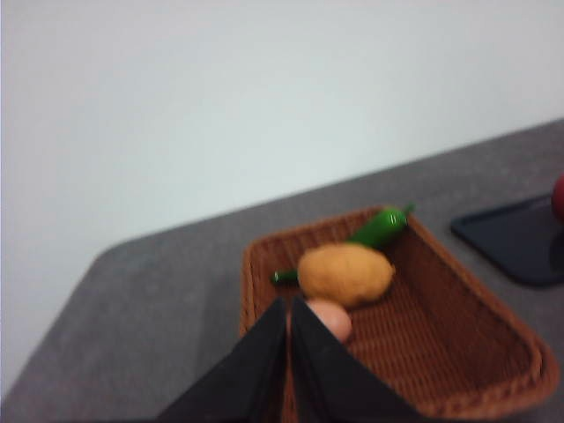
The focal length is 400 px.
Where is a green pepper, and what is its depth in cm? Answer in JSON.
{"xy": [384, 226], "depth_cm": 42.6}
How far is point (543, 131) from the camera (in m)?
0.771
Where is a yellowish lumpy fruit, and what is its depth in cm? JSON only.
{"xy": [349, 273], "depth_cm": 37.4}
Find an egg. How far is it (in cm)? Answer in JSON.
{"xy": [331, 315], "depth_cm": 34.5}
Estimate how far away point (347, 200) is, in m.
0.684
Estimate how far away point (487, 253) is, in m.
0.440
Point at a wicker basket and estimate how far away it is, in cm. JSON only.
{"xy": [439, 338], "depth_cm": 34.2}
